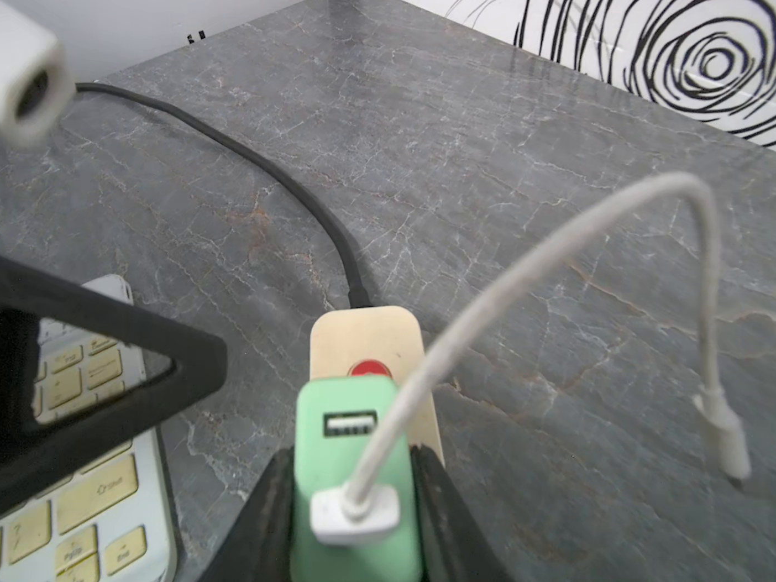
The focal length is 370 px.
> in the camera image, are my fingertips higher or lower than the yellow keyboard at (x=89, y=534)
Higher.
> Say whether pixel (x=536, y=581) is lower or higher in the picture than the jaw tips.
Lower.
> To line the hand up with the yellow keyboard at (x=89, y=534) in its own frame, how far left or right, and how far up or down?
Left by 0.099 metres, then down by 0.061 metres.
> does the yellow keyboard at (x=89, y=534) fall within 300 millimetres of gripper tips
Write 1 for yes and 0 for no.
1
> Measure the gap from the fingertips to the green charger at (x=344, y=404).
0.020 metres.
